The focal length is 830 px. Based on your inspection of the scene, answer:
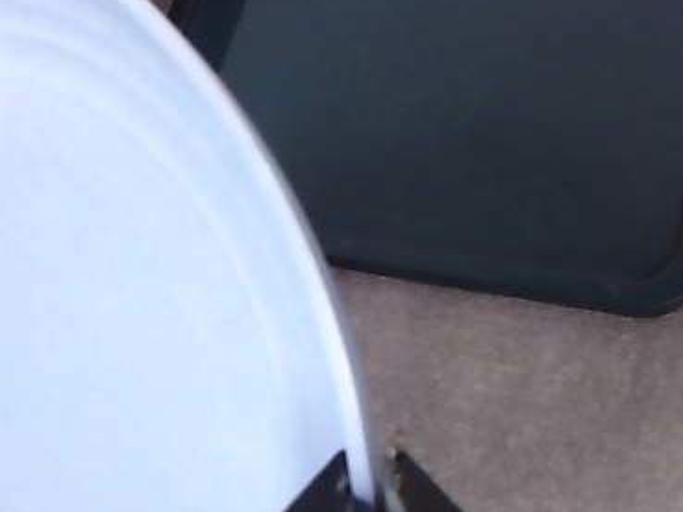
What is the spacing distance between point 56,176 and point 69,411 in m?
0.049

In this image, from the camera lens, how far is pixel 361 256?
340mm

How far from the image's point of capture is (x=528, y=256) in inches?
12.61

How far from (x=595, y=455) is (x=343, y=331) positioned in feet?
0.664

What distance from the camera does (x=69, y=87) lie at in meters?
0.159

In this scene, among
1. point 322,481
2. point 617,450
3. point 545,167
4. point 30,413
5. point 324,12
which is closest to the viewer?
point 322,481

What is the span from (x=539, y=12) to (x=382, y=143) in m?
0.087

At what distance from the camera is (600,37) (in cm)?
34.7

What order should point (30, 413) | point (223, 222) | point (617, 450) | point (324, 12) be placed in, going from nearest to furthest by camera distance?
1. point (223, 222)
2. point (30, 413)
3. point (617, 450)
4. point (324, 12)

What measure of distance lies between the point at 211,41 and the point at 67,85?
268 millimetres

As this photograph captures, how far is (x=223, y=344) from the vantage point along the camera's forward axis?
0.508 feet

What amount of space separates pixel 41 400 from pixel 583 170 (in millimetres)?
227

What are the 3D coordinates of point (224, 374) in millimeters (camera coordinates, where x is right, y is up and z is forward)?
(-22, -22, 155)

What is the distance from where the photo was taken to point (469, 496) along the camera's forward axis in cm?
29.6

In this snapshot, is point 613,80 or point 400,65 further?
point 400,65

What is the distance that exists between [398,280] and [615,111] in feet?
0.355

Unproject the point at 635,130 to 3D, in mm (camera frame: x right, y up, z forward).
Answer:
(115, 49, 326)

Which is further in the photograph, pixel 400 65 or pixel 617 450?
pixel 400 65

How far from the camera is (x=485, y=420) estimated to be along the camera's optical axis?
11.99 inches

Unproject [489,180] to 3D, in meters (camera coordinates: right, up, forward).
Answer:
(0.060, 0.031, 0.338)

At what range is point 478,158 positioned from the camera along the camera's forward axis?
0.344m

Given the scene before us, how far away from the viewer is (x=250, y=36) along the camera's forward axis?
1.347 feet
